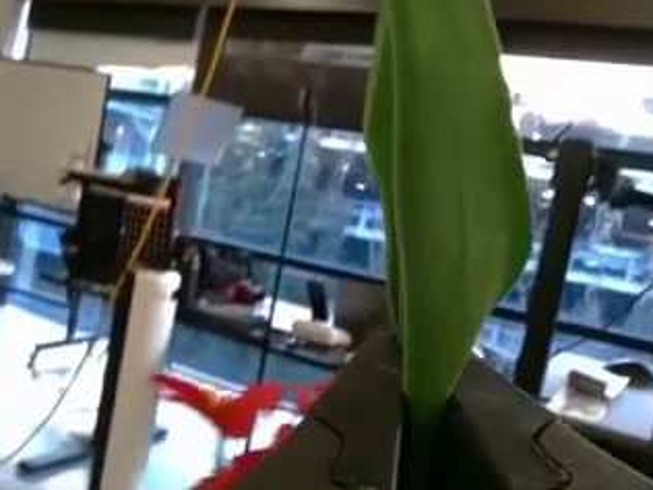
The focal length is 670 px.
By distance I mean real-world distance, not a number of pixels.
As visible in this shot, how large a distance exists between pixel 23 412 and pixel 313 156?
192.4cm

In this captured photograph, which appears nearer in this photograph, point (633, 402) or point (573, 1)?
point (633, 402)

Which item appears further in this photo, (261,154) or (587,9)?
(261,154)

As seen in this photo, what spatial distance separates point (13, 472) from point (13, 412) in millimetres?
564

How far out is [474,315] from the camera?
0.274ft

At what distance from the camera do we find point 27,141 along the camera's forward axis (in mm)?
3691

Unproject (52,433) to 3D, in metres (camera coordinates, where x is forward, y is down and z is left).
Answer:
(2.916, 0.807, 1.172)

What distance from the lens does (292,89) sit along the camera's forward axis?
3.820m

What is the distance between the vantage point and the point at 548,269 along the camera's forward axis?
3.243 ft

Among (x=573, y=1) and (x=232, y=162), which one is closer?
(x=573, y=1)

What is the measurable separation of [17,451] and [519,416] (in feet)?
9.900

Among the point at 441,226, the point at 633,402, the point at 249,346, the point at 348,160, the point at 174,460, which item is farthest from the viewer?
the point at 348,160

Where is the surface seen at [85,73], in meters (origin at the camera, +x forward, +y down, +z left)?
(3.737, -0.949, 1.326)

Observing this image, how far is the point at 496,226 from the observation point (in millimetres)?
83

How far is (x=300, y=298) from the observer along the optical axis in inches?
112.80

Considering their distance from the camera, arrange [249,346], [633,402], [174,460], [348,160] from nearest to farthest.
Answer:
[633,402] → [249,346] → [174,460] → [348,160]

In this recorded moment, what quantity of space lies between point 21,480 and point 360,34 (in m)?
2.657

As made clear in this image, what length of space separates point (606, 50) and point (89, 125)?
2.682 m

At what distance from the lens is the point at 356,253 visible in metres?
3.642

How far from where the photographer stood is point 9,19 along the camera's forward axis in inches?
185.96

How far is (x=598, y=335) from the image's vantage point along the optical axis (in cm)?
286.3

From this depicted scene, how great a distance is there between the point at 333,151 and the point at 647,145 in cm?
160.1

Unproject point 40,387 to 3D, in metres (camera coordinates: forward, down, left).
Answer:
(3.397, 0.712, 1.426)
